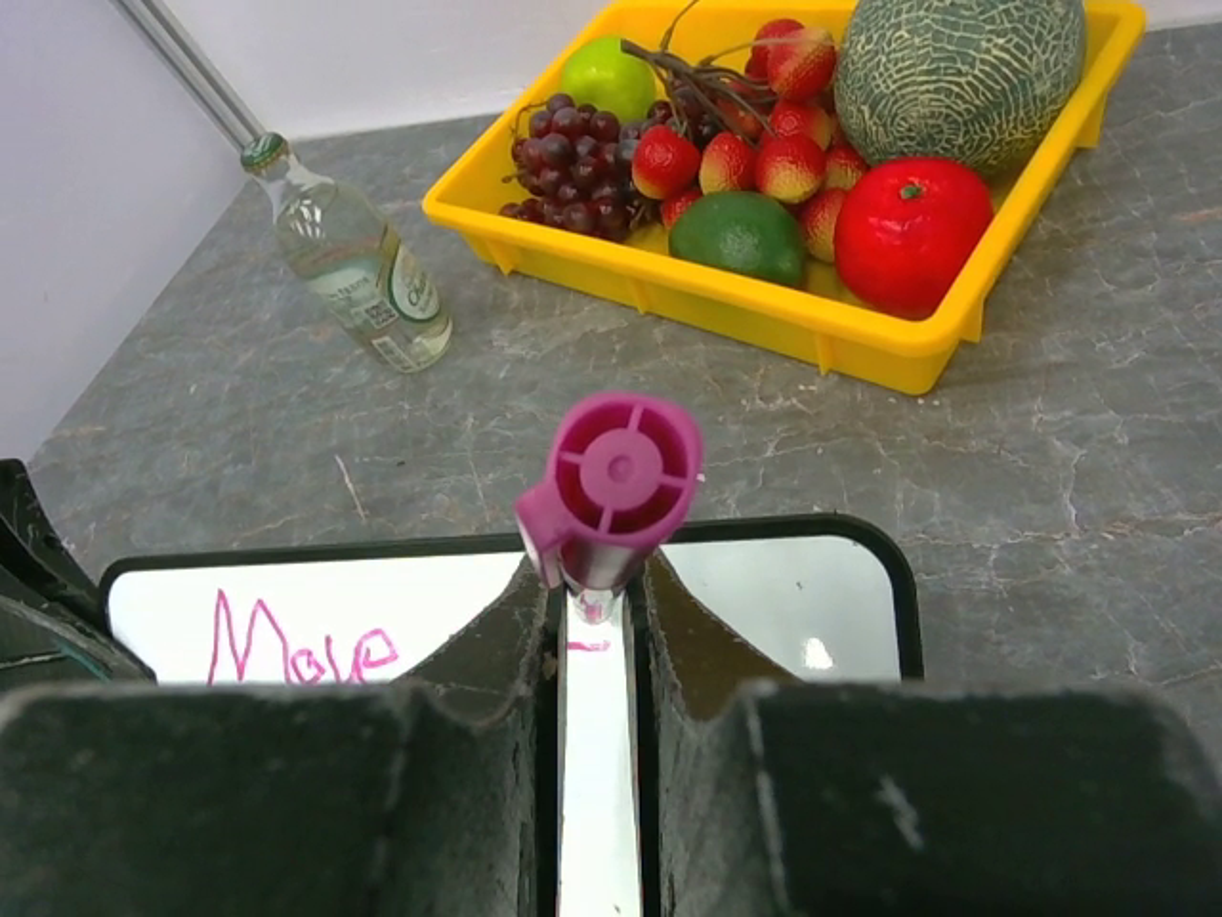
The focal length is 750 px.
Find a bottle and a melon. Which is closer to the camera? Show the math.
Bottle: pixel (354, 258), depth ≈ 44.5 cm
Melon: pixel (955, 77), depth ≈ 35.0 cm
Compare the depths: 35.0 < 44.5
Closer: melon
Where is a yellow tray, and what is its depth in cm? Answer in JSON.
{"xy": [764, 316], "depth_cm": 38.6}
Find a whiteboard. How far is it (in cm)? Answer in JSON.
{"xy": [850, 574], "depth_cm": 18.9}
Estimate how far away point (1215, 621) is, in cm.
27.6
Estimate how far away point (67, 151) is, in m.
0.699
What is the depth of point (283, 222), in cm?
43.4
